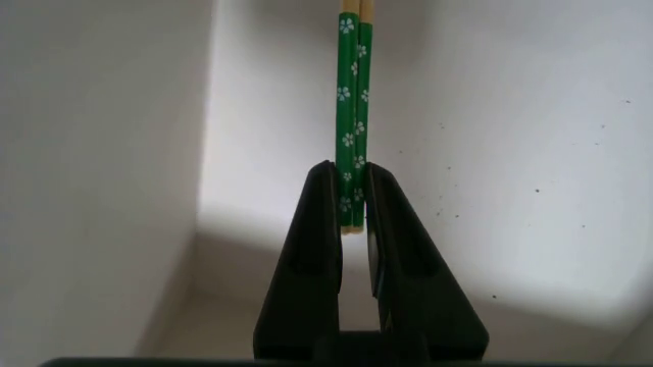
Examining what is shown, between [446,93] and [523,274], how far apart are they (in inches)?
5.47

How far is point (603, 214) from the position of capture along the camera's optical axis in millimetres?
196

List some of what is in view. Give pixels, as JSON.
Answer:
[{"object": "chopsticks", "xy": [353, 92]}]

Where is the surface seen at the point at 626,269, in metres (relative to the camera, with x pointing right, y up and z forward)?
(0.193, -0.056, 0.213)

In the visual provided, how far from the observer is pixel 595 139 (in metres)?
0.176

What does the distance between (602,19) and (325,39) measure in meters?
0.126

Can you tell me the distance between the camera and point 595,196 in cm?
19.1

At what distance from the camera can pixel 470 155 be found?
188 mm

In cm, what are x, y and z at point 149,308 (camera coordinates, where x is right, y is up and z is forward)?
(-10.1, -7.3, 19.2)

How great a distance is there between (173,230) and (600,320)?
295 mm

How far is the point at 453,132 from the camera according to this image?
0.598 ft

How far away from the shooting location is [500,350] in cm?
26.1

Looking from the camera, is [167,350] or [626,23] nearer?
[626,23]

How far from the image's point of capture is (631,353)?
0.767 feet

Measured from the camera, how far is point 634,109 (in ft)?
0.547

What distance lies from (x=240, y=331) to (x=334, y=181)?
0.172 metres

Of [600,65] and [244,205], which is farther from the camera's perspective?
[244,205]
